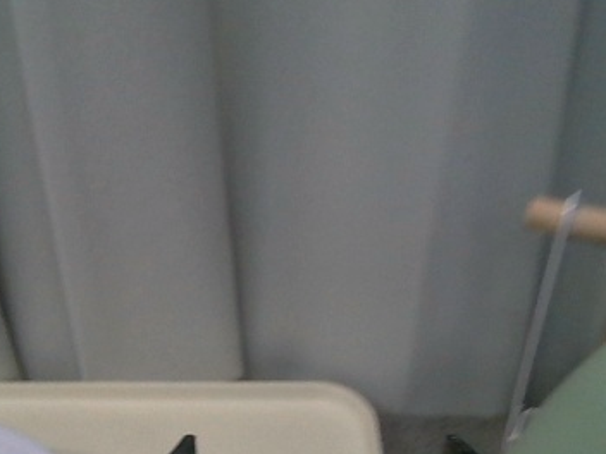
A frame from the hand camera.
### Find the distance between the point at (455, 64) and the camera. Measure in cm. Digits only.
33.0

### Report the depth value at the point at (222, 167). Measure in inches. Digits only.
14.8

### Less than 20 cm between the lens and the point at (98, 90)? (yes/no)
No

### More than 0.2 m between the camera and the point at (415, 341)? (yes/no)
Yes

